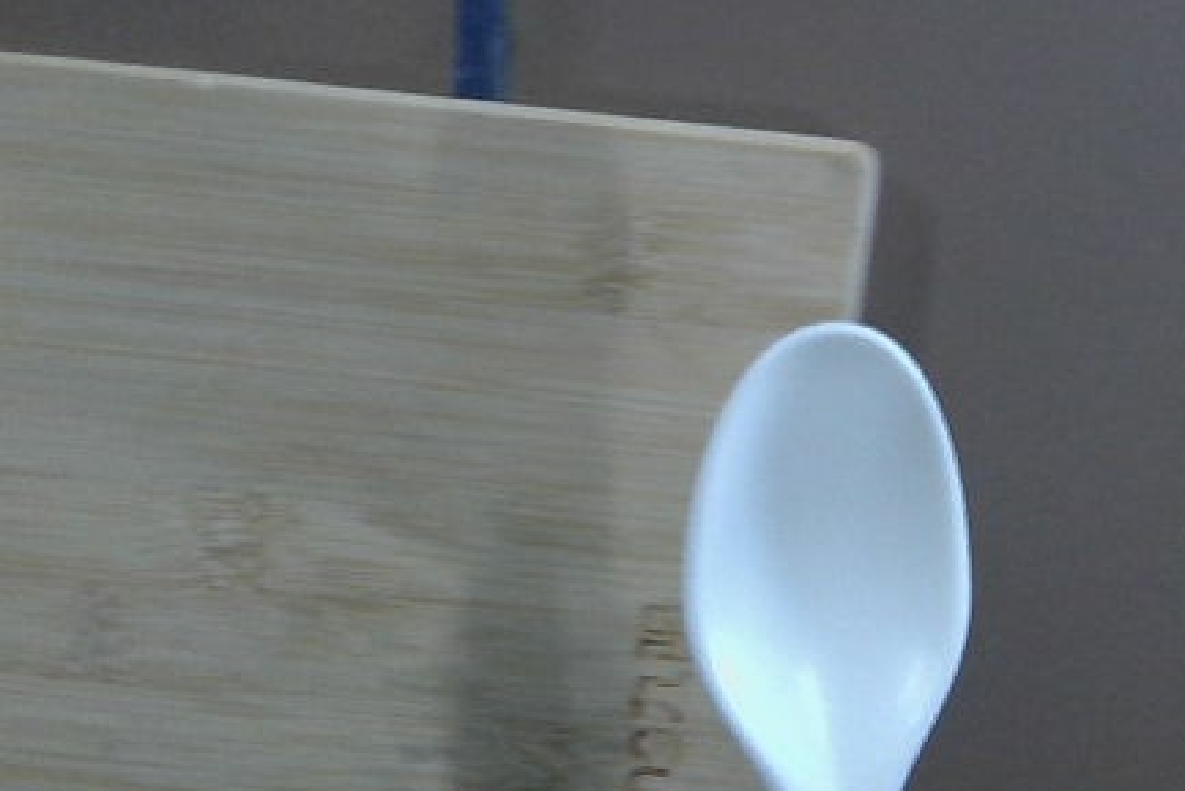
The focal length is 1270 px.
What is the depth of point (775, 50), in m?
0.26
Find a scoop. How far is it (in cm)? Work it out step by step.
Pixel: (827, 554)
Edge pixels: (685, 608), (967, 608)
Span in the image = 967 − 685 = 282 px
True span ≈ 3.5 cm
Distance from the camera = focal length × true span / span in the image = 1270 × 3.5 / 282 = 15.8 cm
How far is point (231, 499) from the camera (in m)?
0.24
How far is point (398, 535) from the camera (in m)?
0.24
